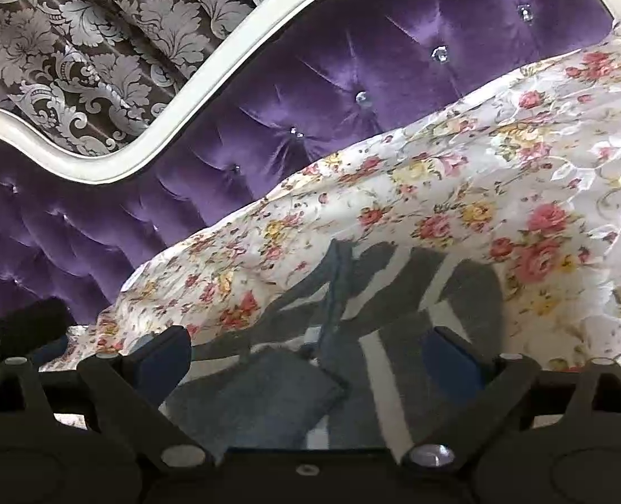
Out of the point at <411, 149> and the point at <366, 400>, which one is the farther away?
Farther: the point at <411, 149>

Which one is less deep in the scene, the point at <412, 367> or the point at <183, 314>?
The point at <412, 367> is closer to the camera.

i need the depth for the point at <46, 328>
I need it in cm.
Around 12.7 cm.

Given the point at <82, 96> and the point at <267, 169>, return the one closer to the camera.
The point at <267, 169>, it seems.

